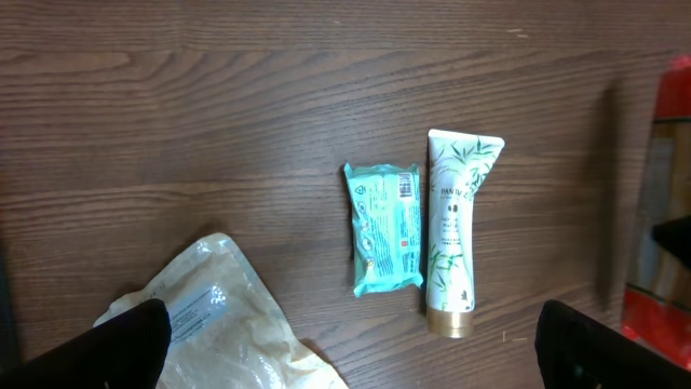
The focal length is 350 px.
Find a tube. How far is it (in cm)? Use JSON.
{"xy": [464, 152], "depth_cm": 35.9}
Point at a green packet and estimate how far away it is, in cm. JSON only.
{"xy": [382, 184], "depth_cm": 34.6}
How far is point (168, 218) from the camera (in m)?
0.331
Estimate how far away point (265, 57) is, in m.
0.345
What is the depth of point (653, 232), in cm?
35.3
